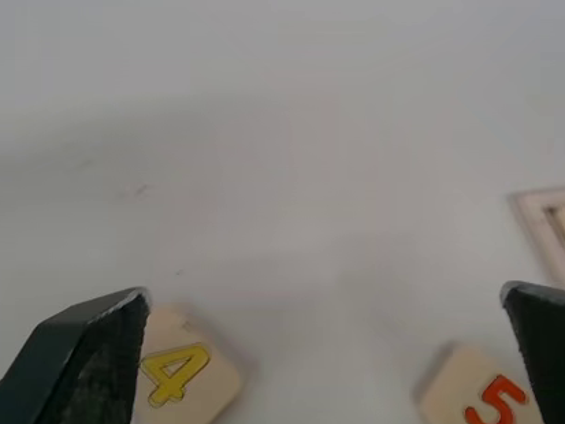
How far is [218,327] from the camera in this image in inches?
6.35

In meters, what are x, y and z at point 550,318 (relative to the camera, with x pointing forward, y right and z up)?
(0.085, 0.043, -0.017)

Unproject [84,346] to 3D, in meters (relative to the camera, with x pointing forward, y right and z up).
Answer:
(0.069, -0.026, -0.018)

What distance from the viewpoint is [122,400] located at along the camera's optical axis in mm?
83

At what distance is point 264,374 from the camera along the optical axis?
15.5 cm

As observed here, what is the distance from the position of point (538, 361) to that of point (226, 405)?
0.088 metres

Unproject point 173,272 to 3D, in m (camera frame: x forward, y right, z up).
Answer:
(0.170, -0.035, -0.019)

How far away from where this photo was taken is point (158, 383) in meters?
0.148

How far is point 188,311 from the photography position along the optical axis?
0.535 feet

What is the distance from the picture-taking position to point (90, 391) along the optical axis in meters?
0.070

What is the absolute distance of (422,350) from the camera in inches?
6.55

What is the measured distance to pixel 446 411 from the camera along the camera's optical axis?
0.503 feet

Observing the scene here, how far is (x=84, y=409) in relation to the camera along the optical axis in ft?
0.221
